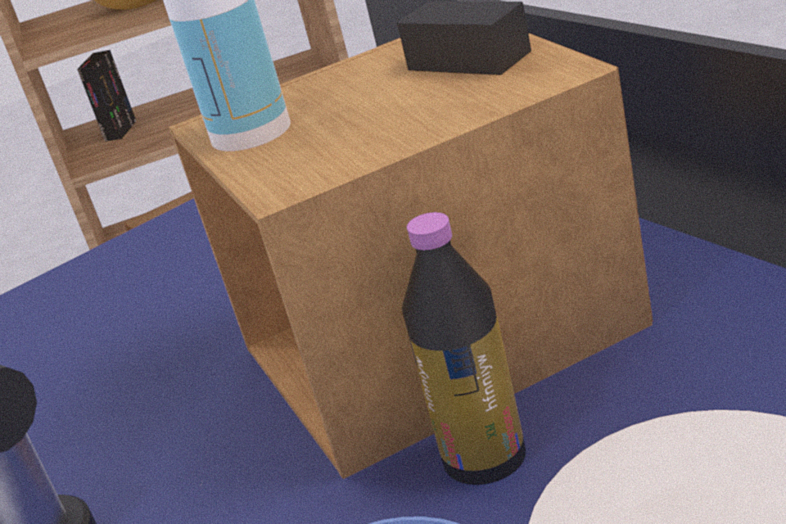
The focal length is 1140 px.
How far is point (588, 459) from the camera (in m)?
0.849
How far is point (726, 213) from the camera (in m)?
1.178
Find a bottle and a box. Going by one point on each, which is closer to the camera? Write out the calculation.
Bottle: at (460, 359), depth ≈ 82.7 cm
Box: at (465, 37), depth ≈ 94.1 cm
Depths: 82.7 < 94.1
Closer: bottle
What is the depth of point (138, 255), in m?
1.372
